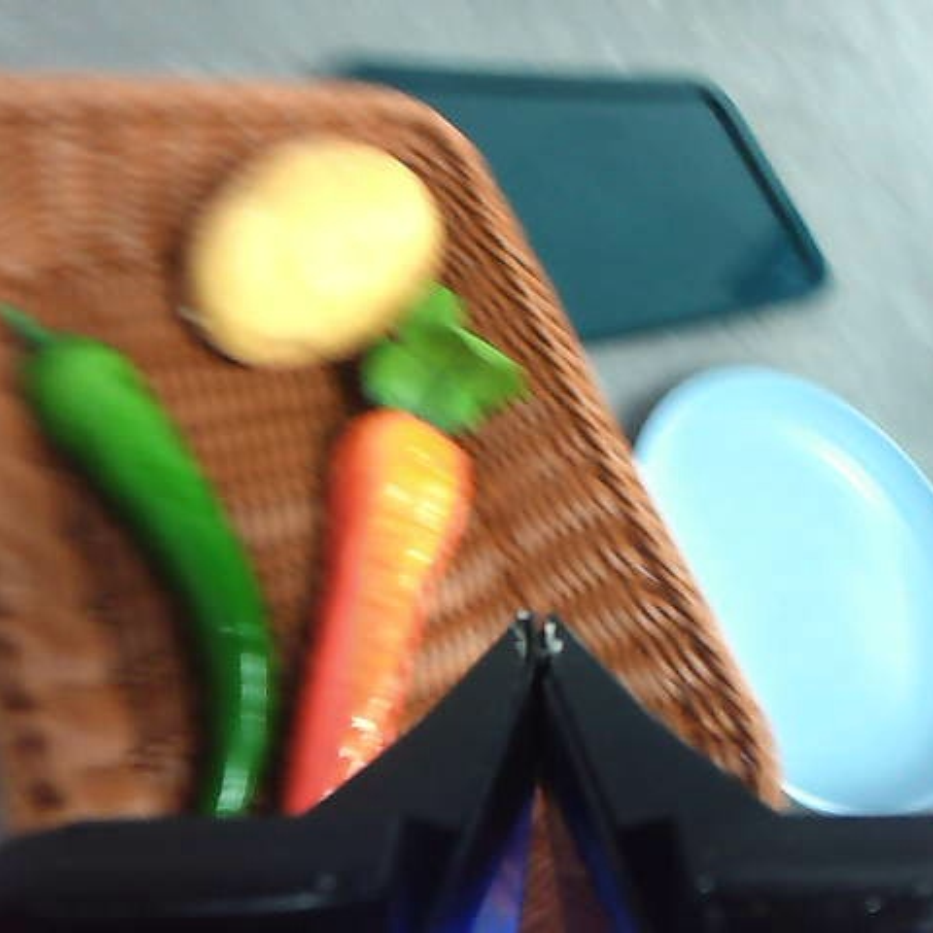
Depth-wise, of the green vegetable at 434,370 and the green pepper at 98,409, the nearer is the green pepper.
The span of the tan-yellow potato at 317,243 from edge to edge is 8.7 cm.
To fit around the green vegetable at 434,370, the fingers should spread 4.3 cm.
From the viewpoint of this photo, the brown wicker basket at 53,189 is 28.0 cm away.
